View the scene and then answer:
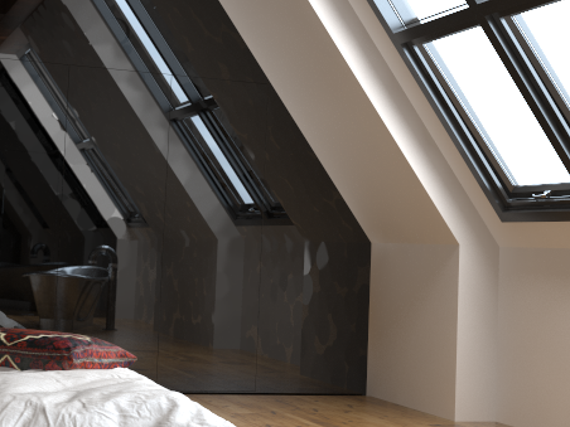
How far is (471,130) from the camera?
6233mm

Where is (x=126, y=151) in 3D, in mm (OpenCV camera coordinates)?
(-987, -385, 6915)

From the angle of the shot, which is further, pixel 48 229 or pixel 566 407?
pixel 48 229

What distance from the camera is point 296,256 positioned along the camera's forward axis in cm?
735

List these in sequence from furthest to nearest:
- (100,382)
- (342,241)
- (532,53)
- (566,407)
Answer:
(342,241) > (566,407) > (532,53) > (100,382)

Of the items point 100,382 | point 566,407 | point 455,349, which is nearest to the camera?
point 100,382

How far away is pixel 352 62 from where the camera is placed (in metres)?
6.31

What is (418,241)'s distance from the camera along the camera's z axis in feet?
22.9

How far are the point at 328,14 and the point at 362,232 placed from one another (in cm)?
180

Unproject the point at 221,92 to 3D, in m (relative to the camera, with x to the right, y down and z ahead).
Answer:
(-0.41, -0.78, 7.17)

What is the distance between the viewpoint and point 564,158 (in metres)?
5.56

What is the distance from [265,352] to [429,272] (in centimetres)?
120

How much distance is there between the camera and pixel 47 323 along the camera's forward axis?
671 cm

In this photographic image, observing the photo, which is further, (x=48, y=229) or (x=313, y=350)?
(x=313, y=350)

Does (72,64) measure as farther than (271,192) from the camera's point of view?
No

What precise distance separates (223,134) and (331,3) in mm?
1300

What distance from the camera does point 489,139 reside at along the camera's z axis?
6.19 meters

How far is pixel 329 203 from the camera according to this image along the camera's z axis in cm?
745

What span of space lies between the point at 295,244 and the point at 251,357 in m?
0.78

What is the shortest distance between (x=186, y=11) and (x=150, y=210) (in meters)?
1.30

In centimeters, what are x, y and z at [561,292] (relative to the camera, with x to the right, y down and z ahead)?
(146, 42, 611)

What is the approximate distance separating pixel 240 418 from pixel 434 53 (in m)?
2.23

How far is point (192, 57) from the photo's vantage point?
709 centimetres
